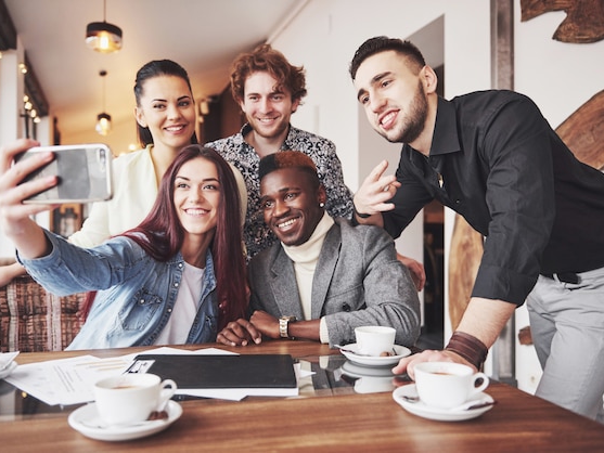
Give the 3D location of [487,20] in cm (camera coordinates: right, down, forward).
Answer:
(107, -119, 326)

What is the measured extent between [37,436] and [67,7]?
230 inches

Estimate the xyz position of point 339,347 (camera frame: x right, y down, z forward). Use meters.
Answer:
(0.09, 0.30, 1.40)

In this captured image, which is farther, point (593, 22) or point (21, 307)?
point (593, 22)

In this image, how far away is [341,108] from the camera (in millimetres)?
5428

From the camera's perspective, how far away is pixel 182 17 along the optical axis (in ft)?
21.5

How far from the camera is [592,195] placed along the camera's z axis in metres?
1.71

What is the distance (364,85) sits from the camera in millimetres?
1747

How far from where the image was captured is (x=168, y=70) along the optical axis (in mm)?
2159

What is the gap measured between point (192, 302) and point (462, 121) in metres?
0.99

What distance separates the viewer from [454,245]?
11.7 ft

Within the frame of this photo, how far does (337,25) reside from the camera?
548cm

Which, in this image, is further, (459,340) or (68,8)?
(68,8)

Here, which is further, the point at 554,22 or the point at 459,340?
the point at 554,22

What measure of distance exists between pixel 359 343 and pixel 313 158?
3.81 ft

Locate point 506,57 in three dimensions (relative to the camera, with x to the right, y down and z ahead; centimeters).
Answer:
(111, -91, 305)

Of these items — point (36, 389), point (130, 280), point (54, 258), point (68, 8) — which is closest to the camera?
point (36, 389)

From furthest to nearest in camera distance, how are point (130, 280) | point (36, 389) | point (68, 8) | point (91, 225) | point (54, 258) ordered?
point (68, 8) > point (91, 225) > point (130, 280) > point (54, 258) > point (36, 389)

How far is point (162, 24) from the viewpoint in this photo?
21.9ft

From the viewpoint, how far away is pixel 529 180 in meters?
1.36

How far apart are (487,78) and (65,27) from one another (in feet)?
16.6

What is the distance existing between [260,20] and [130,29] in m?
1.62

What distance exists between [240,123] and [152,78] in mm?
6437
